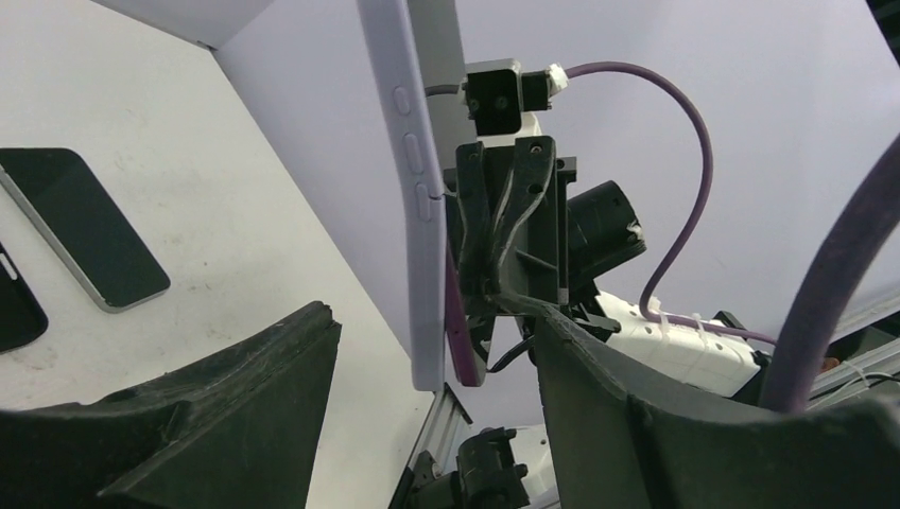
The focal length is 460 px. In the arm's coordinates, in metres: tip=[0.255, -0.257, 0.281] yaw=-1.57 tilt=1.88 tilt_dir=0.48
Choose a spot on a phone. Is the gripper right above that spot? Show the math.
Phone: at (48, 179)
Going straight down, the gripper lands: below the picture
Error right in the picture ≈ -0.187 m
Error up in the picture ≈ 0.225 m
Picture right, in the arm's axes = (cos(yaw), sin(yaw)) = (cos(-1.57), sin(-1.57)) = (0.001, -1.000)
Picture up, in the arm's axes = (-sin(yaw), cos(yaw)) = (1.000, 0.001)
Move = error right · picture right + error up · picture up = -0.187 · (0.001, -1.000) + 0.225 · (1.000, 0.001) = (0.225, 0.187) m
New position = tip + move = (0.255, -0.257) + (0.225, 0.187) = (0.480, -0.070) m
Distance to move = √(0.225² + 0.187²) = 0.293 m
Lined up (within 0.02 m)? 0.293 ≥ 0.02, so no
